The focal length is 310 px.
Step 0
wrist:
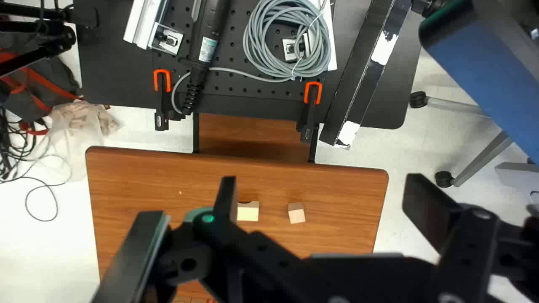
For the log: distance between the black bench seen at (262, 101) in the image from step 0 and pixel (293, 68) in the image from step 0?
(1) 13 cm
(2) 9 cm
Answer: 2
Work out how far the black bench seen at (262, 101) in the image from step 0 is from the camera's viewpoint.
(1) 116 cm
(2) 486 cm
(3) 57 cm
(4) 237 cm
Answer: 3
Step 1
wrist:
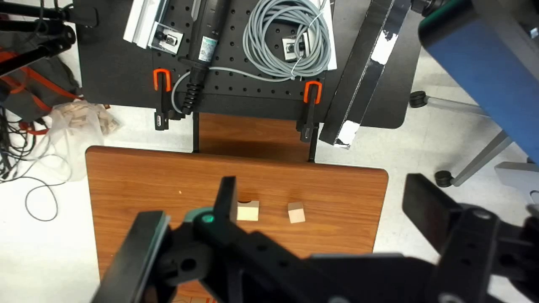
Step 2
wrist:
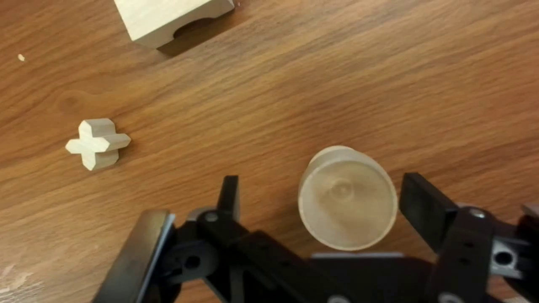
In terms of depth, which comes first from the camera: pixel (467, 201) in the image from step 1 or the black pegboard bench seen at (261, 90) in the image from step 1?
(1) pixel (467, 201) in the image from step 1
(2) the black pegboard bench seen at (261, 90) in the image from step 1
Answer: 2
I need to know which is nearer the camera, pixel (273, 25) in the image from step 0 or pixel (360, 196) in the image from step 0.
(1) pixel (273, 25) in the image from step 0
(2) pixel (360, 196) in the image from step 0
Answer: 1
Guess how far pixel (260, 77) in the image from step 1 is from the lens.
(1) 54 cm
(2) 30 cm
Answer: 1
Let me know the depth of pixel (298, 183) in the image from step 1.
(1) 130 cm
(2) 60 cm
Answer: 2
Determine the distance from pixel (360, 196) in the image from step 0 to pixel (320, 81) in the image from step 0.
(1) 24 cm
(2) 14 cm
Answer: 1
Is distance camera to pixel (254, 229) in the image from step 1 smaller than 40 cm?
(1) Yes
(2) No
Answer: 2
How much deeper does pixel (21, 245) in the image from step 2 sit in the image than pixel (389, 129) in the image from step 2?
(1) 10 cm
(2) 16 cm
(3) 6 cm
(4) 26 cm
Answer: 3
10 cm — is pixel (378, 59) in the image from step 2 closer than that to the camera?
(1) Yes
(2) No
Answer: 2
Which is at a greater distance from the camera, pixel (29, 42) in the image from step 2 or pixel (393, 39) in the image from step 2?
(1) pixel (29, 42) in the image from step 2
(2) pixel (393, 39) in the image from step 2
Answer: 1
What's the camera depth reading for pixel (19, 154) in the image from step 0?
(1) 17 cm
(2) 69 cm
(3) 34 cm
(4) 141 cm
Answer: 4
